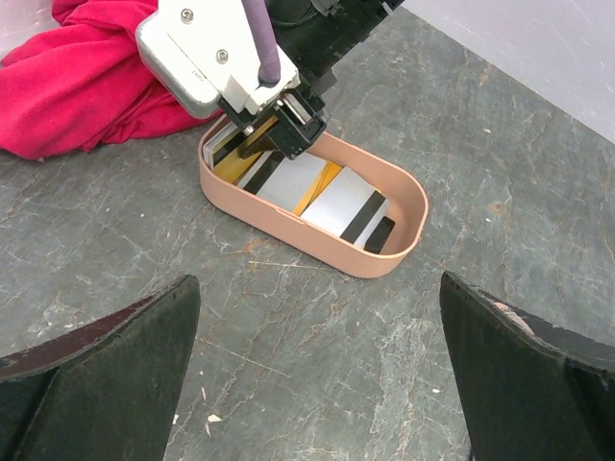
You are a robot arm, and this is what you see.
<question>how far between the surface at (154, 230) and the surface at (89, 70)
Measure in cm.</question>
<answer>13.1 centimeters.</answer>
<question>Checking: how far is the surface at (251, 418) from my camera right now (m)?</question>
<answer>0.268 meters.</answer>
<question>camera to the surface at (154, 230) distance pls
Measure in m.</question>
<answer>0.328 meters.</answer>
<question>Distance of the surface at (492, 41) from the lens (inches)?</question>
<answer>23.5 inches.</answer>
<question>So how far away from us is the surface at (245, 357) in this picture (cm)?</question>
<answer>28.9 centimeters.</answer>
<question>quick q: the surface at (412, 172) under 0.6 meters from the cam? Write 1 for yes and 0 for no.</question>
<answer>1</answer>
